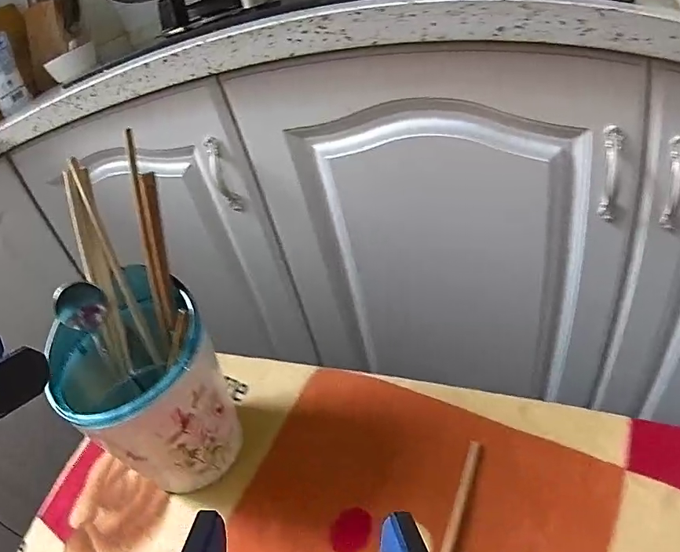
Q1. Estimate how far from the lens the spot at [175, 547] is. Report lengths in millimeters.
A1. ~295 mm

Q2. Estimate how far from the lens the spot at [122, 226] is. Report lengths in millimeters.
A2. ~726 mm

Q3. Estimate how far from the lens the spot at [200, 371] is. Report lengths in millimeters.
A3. ~294 mm

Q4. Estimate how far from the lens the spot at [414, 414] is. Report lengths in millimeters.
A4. ~351 mm

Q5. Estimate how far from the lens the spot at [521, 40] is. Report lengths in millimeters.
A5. ~373 mm

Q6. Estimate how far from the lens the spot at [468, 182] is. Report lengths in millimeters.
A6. ~509 mm

